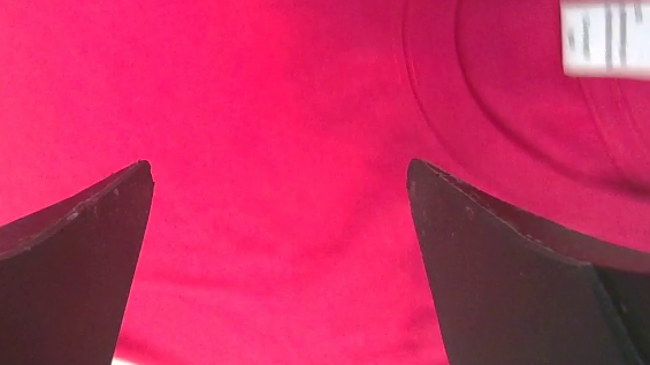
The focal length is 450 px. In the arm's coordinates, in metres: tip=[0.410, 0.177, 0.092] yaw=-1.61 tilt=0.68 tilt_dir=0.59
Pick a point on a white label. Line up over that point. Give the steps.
White label: at (604, 33)
Spot straight below the gripper: (351, 107)
Offset right in the picture ≈ 0.093 m
Offset up in the picture ≈ 0.041 m
Picture right, in the arm's axes = (cos(yaw), sin(yaw)) = (cos(-1.61), sin(-1.61)) = (-0.039, -0.999)
Picture up, in the arm's axes = (-sin(yaw), cos(yaw)) = (0.999, -0.039)
Move = offset right · picture right + offset up · picture up = 0.093 · (-0.039, -0.999) + 0.041 · (0.999, -0.039) = (0.037, -0.095) m
New position = tip + move = (0.410, 0.177) + (0.037, -0.095) = (0.447, 0.082) m
Distance to move = √(0.037² + (-0.095)²) = 0.102 m
Lined up before the move (within 0.02 m)? 0.102 ≥ 0.02, so no
